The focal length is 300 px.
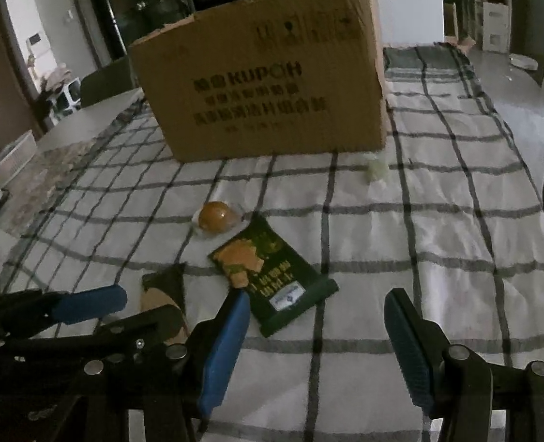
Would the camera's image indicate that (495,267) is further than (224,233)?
No

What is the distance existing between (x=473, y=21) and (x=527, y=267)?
12.376 ft

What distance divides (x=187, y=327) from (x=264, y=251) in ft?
0.241

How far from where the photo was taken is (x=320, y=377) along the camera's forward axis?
14.3 cm

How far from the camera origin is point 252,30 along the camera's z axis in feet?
0.656

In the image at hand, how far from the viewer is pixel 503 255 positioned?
5.88 inches

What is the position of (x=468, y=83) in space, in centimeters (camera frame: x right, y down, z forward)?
(26.5, -19.4, 31.5)

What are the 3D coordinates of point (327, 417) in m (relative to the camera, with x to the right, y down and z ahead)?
(0.024, 0.100, 0.126)

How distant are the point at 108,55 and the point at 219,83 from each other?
2.152 m

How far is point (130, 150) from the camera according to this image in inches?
16.95

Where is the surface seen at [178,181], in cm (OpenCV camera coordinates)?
(-10.4, -4.3, 31.8)

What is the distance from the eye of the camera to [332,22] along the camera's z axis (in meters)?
0.179

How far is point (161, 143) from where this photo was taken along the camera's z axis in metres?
0.410

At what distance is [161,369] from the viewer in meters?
0.073

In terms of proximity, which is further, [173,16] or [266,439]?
[173,16]

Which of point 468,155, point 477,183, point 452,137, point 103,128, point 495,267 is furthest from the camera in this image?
point 103,128

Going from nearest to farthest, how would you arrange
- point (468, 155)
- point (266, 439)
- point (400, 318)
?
point (400, 318), point (266, 439), point (468, 155)

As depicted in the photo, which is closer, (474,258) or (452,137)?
(474,258)

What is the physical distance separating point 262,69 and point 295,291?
176 mm

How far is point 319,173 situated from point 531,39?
3234 mm

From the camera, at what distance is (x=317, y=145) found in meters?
0.274

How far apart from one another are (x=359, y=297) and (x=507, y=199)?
5.61 inches

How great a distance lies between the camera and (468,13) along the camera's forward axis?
2304 millimetres
